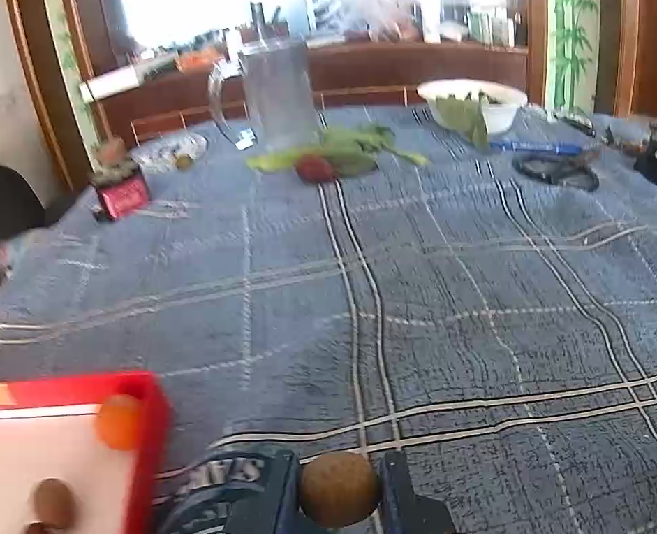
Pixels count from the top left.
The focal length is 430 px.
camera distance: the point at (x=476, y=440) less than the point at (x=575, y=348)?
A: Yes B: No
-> A: Yes
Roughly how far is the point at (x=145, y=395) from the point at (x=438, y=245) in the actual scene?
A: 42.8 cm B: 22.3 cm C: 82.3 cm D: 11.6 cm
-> B: 22.3 cm
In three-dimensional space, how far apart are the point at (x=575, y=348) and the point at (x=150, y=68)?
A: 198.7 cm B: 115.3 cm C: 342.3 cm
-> B: 115.3 cm
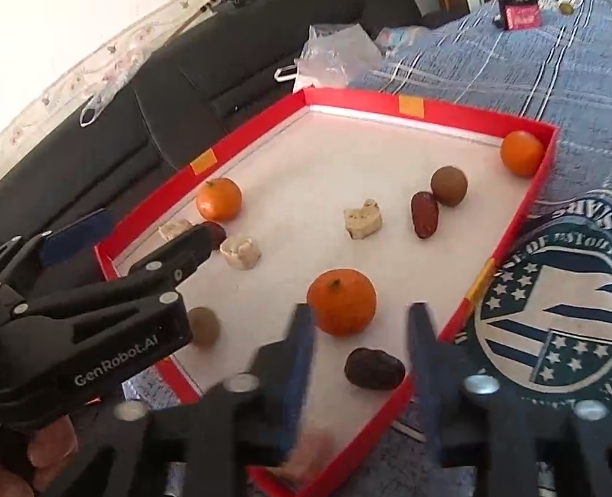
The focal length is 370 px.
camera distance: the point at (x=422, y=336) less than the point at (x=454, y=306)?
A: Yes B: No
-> A: Yes
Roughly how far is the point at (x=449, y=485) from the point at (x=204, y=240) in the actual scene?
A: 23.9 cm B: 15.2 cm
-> B: 15.2 cm
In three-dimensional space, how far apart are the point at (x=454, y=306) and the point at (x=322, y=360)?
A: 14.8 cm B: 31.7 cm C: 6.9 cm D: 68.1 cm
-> C: 6.9 cm
